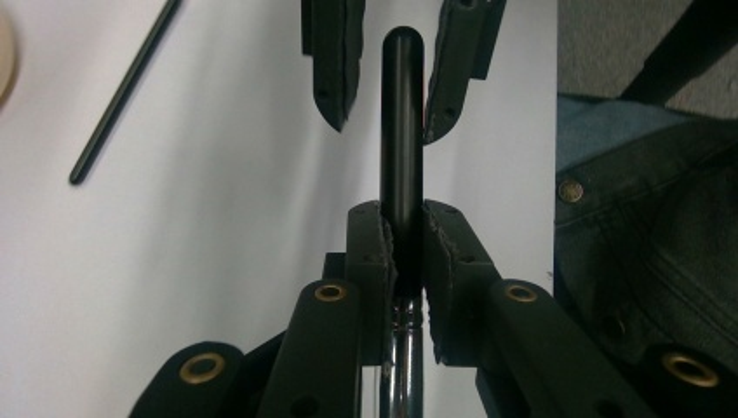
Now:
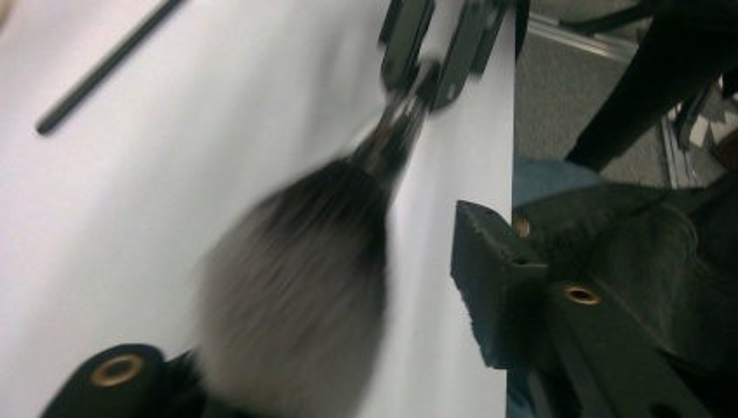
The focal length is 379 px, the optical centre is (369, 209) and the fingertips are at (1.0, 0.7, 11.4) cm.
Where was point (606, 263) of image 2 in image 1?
[674, 231]
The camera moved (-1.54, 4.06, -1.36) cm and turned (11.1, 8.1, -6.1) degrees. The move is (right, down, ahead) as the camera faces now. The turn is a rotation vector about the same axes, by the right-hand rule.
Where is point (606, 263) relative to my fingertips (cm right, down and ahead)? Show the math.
Same point in image 1: (674, 231)
Lens distortion: small
Without the rotation = (674, 231) rotated by (-11.1, -8.1, 6.1) degrees = (596, 329)
Disparity in y = 329 - 263 = 66 px
Pixels from centre = 329 - 209 = 120 px
Depth = (focal length * move down - pixels from centre * move ahead) / disparity = (379 * 4.06 - 120 * (-1.36)) / 66 = (1538.74 - (-163.2)) / 66 = 1701.94 / 66 = 25.8 cm
Right of the camera: about 16.3 cm
Down from the camera: about 3.7 cm
From the fingertips = (right, down, depth) - fingertips = (16.3, 3.7, 25.8) - (1.0, 0.7, 11.4) = (15.3, 3.0, 14.4) cm
Between the fingers? no
